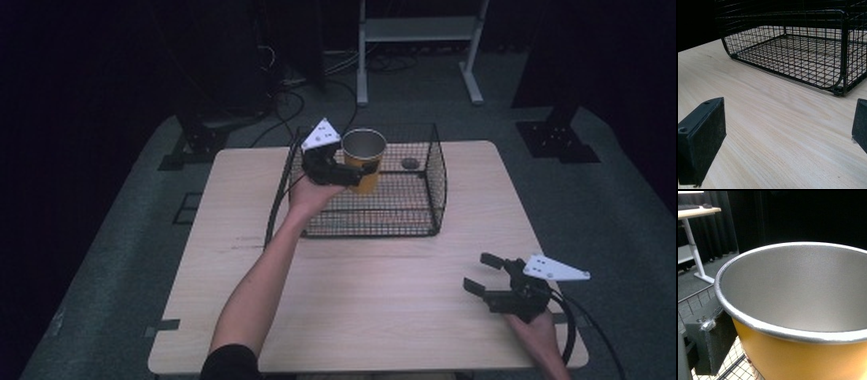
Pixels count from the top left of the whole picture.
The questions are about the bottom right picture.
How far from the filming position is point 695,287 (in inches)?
74.83

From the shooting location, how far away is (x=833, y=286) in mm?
99

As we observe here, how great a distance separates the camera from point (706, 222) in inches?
84.90

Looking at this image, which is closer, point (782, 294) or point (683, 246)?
point (782, 294)

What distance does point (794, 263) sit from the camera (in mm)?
98

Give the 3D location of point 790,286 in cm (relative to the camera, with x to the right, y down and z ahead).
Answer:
(1.1, 0.1, 10.6)

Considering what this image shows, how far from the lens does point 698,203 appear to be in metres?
1.858

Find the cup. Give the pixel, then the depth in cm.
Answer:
[815, 321], 11.7 cm

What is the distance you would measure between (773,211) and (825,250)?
5.187ft

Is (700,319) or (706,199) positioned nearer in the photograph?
(700,319)

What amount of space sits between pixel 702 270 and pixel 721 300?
6.827 ft

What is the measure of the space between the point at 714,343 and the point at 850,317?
0.070m

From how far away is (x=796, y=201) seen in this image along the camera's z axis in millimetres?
1362

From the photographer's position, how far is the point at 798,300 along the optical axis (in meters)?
0.113

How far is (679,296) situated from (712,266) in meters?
0.641

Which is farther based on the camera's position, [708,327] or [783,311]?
[783,311]

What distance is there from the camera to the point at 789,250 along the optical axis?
93 millimetres

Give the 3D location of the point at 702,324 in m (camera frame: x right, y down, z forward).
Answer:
(-0.025, 0.014, 0.065)
